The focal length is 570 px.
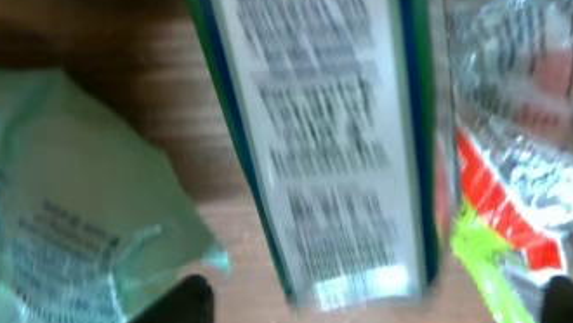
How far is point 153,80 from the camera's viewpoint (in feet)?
0.429

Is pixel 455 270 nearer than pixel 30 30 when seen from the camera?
No

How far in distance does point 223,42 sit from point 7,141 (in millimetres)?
55

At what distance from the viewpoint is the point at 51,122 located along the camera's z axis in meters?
0.112

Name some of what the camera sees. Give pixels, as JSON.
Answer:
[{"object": "small green-and-white box", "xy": [316, 54]}]

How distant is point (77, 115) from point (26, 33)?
2.3cm

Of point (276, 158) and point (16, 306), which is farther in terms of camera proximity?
point (16, 306)

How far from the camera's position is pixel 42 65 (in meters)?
0.129

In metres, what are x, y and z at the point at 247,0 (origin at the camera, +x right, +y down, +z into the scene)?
(-0.005, -0.020, 0.070)

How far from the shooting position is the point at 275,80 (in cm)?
7.5

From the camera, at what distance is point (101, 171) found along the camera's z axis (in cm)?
10.8

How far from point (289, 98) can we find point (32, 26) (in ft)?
0.233

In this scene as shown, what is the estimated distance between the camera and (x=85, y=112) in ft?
0.382

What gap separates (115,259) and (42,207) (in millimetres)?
16

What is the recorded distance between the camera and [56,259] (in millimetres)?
103

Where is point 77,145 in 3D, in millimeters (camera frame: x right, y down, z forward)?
(-38, -3, 110)

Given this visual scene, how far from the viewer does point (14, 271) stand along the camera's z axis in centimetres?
10.5

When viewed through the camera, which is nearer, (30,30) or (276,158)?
(276,158)
